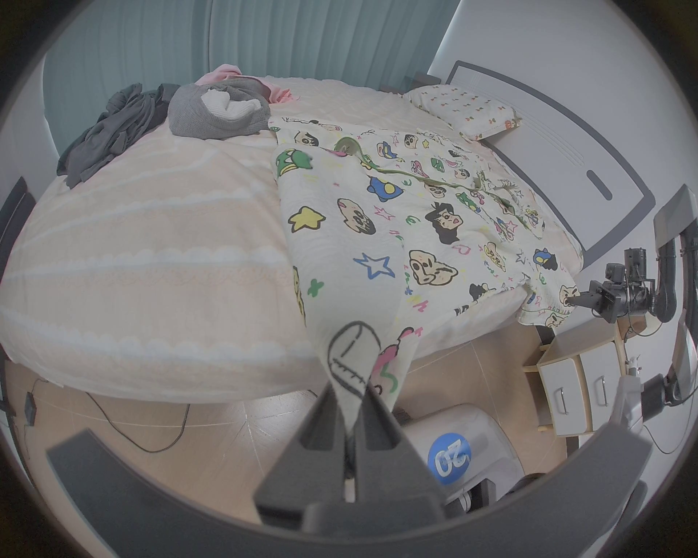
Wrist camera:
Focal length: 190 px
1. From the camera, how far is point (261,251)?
5.6 inches.
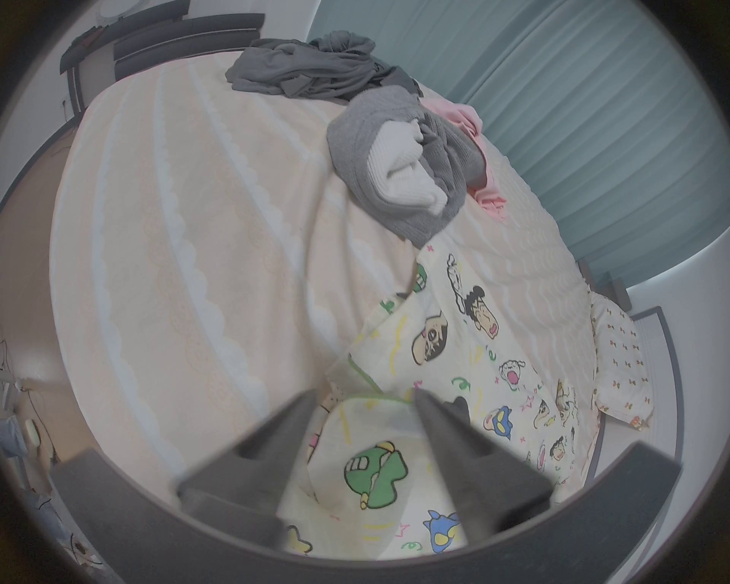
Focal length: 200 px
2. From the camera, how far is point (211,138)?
5.9 inches.
